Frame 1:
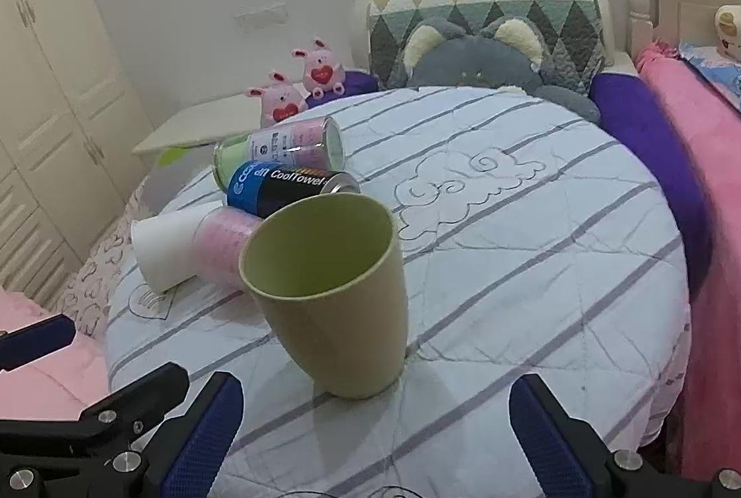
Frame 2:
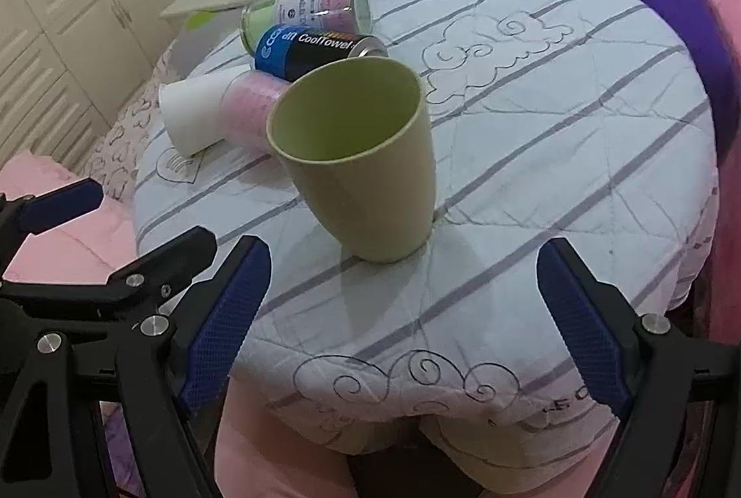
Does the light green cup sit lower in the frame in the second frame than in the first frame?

no

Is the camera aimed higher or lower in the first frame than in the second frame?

higher

